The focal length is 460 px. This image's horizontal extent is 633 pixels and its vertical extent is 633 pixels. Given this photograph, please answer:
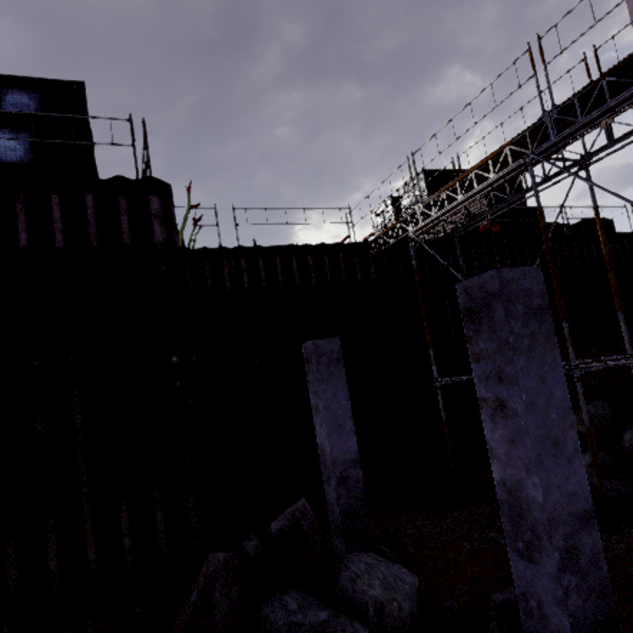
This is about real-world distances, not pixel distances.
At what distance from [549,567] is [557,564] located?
0.11 metres

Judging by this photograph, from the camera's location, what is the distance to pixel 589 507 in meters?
4.35

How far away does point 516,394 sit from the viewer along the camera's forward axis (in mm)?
4363

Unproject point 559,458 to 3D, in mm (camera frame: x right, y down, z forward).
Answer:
(2324, 1363, 4329)

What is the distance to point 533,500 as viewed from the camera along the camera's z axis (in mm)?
4279

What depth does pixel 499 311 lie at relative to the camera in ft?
14.7

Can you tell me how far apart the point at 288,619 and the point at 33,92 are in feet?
45.9

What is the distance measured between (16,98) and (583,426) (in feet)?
57.3

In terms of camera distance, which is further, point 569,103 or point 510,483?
point 569,103

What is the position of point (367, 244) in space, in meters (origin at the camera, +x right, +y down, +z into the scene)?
(1.60, -2.22, 14.26)

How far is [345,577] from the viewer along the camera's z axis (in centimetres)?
582

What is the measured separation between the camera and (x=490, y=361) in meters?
4.64

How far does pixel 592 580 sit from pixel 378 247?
1127 centimetres

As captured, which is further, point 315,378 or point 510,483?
point 315,378

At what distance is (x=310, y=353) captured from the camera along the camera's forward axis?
30.2 ft

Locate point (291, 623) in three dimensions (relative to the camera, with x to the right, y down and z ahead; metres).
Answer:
(-0.26, 3.35, 4.89)

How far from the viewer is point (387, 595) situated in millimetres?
5906

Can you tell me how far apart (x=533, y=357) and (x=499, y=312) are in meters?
0.54

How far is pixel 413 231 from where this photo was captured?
12010 millimetres

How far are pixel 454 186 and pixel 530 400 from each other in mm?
7726

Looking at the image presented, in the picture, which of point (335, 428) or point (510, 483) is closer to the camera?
point (510, 483)
